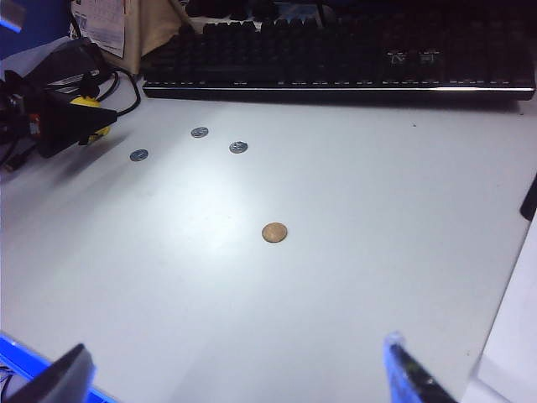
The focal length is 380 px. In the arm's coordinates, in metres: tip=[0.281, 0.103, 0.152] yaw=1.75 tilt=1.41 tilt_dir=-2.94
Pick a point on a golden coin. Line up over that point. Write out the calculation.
Golden coin: at (274, 232)
Going straight down, the gripper lands: below the picture
Error right in the picture ≈ -0.010 m
Error up in the picture ≈ 0.163 m
Picture right, in the arm's axes = (cos(yaw), sin(yaw)) = (cos(1.75), sin(1.75)) = (-0.178, 0.984)
Picture up, in the arm's axes = (-sin(yaw), cos(yaw)) = (-0.984, -0.178)
Move = error right × picture right + error up × picture up = -0.010 × (-0.178, 0.984) + 0.163 × (-0.984, -0.178) = (-0.159, -0.039) m
Target = tip + move = (0.281, 0.103) + (-0.159, -0.039) = (0.122, 0.064) m
Length of the move = √((-0.159)² + (-0.039)²) = 0.164 m
Lined up already (within 0.02 m)? 0.164 ≥ 0.02, so no
